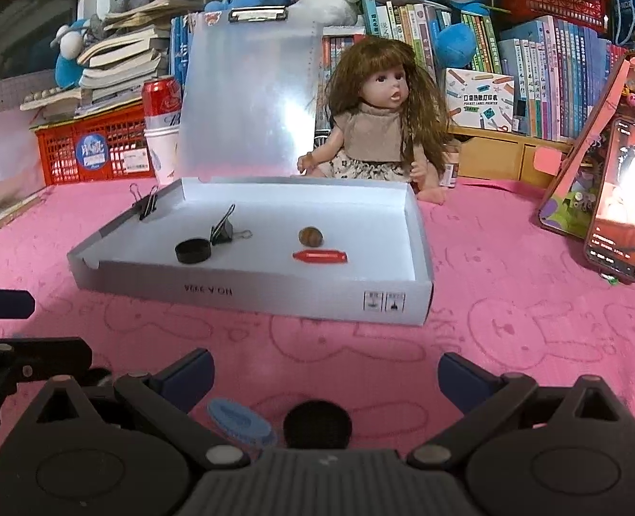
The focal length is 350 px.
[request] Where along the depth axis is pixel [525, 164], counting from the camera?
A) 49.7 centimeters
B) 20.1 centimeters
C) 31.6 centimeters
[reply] A)
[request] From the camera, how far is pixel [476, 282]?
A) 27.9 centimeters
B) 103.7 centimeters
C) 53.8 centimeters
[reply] A)
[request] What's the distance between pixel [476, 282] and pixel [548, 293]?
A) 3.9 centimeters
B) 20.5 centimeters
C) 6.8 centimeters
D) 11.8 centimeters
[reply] C)
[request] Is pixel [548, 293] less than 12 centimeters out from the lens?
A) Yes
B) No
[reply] B)
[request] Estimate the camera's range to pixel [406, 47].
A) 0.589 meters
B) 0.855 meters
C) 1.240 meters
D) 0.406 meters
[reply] D)
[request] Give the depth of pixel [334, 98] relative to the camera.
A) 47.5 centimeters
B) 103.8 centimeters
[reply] A)
